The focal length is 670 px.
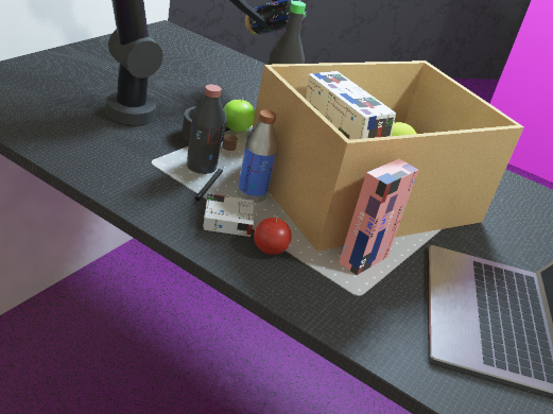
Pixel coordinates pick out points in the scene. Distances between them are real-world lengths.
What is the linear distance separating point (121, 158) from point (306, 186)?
0.39 meters

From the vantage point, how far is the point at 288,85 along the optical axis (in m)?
1.21

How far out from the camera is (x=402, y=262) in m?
1.21

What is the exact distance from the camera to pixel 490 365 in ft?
3.31

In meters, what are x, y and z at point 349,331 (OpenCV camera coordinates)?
(0.112, 0.191, 1.029)

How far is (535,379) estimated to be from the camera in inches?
39.55

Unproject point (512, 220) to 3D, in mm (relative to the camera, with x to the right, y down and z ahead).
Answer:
(492, 27, 1404)

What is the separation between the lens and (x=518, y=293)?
1.17 m

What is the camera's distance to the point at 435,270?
118.4cm

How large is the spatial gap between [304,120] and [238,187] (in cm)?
20.1

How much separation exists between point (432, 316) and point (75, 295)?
1.37m

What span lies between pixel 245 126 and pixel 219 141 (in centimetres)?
18.3

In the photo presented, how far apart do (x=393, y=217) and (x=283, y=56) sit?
45.8cm

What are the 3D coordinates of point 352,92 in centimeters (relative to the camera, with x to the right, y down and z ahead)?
(13.9, -20.8, 121.5)

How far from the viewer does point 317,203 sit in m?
1.16

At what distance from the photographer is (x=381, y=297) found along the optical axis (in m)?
1.11

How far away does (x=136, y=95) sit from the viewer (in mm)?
1409
